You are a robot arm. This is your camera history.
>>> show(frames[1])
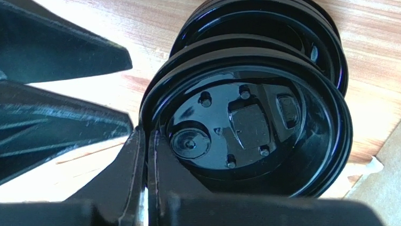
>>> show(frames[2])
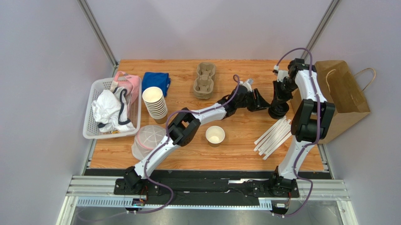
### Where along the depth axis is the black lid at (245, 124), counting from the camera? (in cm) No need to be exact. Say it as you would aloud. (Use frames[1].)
fifteen centimetres

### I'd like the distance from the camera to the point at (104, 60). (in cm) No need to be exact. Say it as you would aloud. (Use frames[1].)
sixteen centimetres

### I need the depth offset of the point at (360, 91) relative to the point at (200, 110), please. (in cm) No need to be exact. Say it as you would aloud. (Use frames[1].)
eight centimetres

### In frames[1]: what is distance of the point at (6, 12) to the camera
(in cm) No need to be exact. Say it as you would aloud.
thirteen centimetres

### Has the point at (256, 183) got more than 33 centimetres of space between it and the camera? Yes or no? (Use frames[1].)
no

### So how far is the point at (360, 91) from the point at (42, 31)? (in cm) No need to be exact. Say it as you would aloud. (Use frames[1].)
nineteen centimetres

